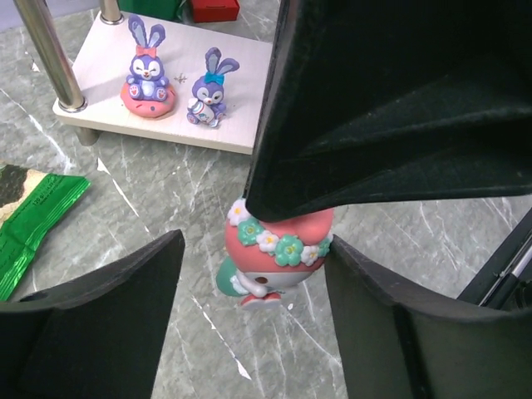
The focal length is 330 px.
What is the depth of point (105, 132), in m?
0.440
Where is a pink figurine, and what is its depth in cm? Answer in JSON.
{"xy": [272, 257], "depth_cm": 11.8}
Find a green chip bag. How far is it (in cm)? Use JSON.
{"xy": [36, 199], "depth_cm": 33.0}
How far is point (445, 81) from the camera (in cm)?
6.3
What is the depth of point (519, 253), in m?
0.491
